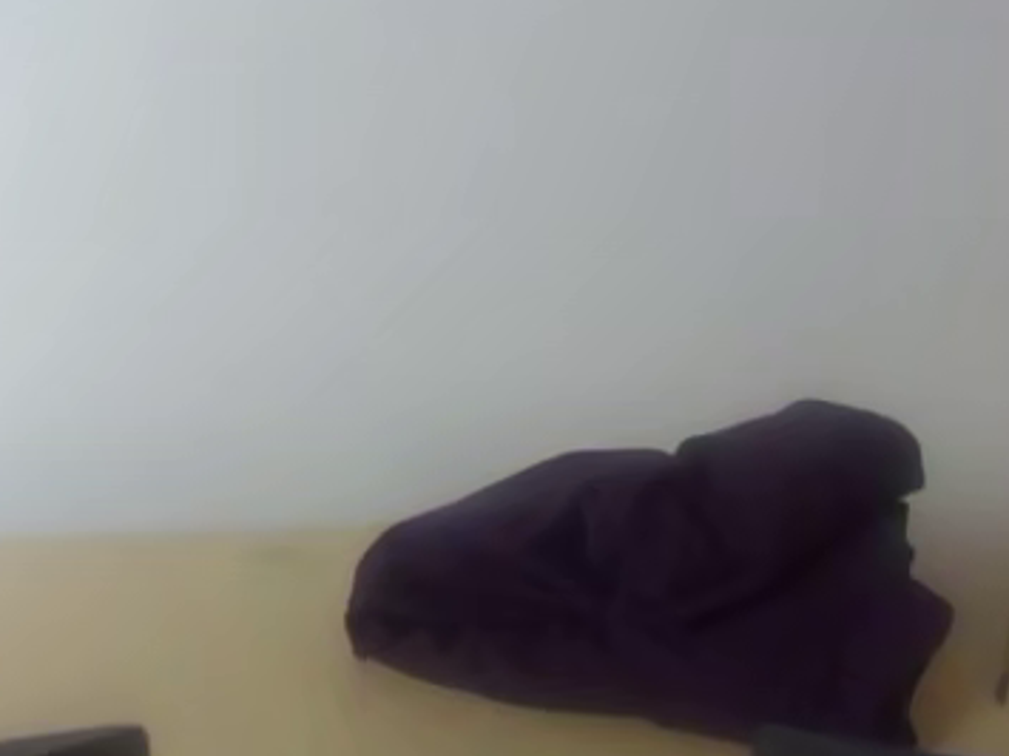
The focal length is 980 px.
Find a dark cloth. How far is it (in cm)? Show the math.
Location: (680, 586)
Opposite edges: (363, 561), (911, 572)
Apparent span = √((911 − 363)² + (572 − 561)²) = 548 px
True span ≈ 22.7 cm
Depth = focal length × true span / apparent span = 980 × 22.7 / 548 = 40.6 cm
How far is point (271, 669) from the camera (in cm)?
40.9
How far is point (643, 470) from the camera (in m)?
0.41
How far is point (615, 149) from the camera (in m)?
0.62
